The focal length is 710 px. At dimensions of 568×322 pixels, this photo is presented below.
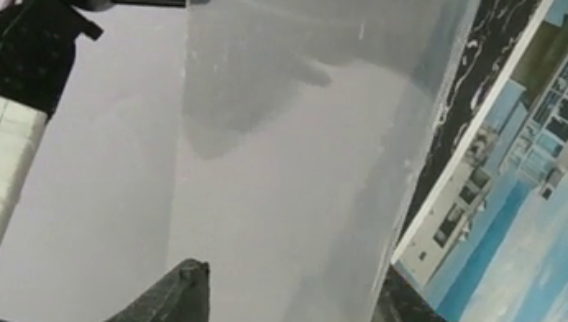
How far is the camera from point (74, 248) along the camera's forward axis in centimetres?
83.9

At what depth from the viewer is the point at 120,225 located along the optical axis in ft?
2.780

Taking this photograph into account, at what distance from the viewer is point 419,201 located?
779 mm

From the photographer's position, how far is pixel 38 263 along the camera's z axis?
83.2 centimetres

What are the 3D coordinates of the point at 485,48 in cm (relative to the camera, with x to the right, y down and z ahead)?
(22.0, -12.2, 77.3)

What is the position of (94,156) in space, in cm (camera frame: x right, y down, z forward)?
(-21.3, -0.4, 81.7)

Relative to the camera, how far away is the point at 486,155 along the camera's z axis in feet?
2.312

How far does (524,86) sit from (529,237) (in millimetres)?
163

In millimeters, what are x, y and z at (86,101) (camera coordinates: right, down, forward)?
(-217, -65, 800)

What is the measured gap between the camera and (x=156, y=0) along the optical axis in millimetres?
412

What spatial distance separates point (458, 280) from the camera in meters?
0.674

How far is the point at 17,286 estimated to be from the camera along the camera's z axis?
2.728 ft

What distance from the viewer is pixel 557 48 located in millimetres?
664

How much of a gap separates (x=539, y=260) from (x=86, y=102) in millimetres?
505

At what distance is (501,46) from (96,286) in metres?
0.541
